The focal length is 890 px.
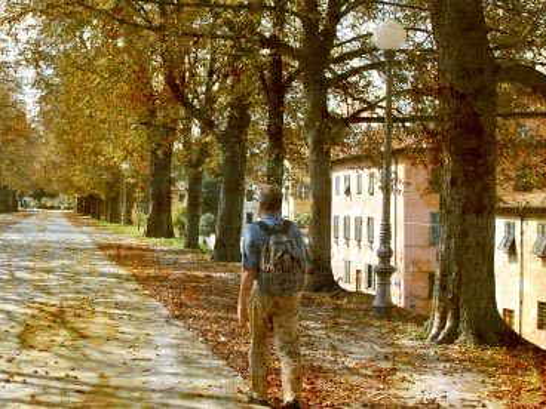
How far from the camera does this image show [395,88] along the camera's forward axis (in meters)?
19.3

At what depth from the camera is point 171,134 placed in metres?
29.2

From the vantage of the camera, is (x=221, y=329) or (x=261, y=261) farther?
(x=221, y=329)

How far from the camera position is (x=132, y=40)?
18692mm

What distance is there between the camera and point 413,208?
5396 centimetres

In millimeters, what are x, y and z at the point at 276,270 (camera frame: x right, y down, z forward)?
(25, 487, 6582)

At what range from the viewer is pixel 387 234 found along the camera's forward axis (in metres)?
14.2

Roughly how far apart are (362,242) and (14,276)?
42.4 meters

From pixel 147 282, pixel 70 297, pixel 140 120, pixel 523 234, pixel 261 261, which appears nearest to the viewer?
pixel 261 261

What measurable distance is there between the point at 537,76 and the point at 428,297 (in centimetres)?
4436

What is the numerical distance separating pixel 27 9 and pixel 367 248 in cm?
4529

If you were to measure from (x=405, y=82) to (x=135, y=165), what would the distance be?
1028 inches

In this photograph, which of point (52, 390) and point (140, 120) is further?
point (140, 120)

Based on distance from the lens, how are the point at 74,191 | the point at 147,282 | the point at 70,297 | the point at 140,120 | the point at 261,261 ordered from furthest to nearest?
1. the point at 74,191
2. the point at 140,120
3. the point at 147,282
4. the point at 70,297
5. the point at 261,261

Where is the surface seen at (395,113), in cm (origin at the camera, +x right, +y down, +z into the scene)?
(269, -203, 2009)

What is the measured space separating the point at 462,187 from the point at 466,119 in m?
0.80

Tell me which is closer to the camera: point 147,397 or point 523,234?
point 147,397

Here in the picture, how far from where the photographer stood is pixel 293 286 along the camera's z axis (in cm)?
661

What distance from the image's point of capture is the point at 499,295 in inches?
1644

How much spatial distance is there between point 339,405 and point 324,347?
10.6ft

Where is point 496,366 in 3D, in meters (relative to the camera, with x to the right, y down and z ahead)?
(2.23, 1.64, 9.23)

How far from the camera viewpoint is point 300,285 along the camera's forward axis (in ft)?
21.8

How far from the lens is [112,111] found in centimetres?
2738
